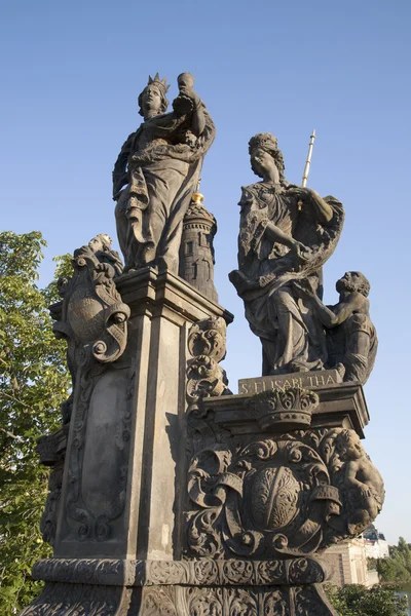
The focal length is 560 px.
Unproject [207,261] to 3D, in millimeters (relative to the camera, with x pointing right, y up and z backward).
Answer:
(17, 525, -6258)

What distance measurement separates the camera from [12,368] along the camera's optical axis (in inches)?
585

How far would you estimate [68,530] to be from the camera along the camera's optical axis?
471 cm

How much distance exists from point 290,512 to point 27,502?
956 centimetres

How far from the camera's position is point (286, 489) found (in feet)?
14.4

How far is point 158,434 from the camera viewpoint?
4676mm

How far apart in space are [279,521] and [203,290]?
8.55ft

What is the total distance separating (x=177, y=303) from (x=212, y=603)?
251cm

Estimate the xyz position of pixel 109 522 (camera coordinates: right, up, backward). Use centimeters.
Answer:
(-77, -172, -448)

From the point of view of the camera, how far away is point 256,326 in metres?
5.70

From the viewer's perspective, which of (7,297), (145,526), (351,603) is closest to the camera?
(145,526)

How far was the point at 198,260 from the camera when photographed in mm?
6254

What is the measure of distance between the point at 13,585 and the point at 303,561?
29.9 ft

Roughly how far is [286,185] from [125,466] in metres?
3.61

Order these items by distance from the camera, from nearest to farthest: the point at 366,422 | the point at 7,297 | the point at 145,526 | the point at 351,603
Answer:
the point at 145,526
the point at 366,422
the point at 7,297
the point at 351,603

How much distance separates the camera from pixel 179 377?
5.12 m

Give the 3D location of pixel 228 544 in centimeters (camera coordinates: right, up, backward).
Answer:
(18, -189, -444)

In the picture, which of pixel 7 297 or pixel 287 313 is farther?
pixel 7 297

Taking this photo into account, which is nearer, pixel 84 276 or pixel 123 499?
pixel 123 499

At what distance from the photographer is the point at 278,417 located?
4.51 metres

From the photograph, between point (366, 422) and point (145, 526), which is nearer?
point (145, 526)

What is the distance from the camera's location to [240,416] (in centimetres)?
478

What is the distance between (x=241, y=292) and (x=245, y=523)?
7.74 feet
